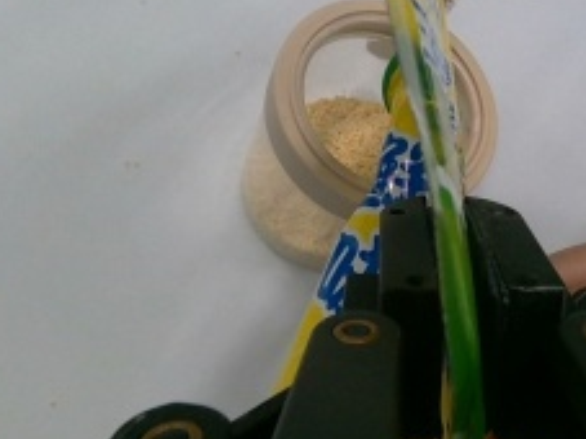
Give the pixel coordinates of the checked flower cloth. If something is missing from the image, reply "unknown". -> unknown
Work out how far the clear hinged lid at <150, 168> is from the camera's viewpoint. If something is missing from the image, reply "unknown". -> unknown
Could you figure out which of the spot at <321, 148> and the spot at <194, 326> is farther away? -> My answer is the spot at <194, 326>.
Depth estimate for the spot at <241, 280>, please. -> 9.9 in from the camera.
Can you see the jar? -> Yes.
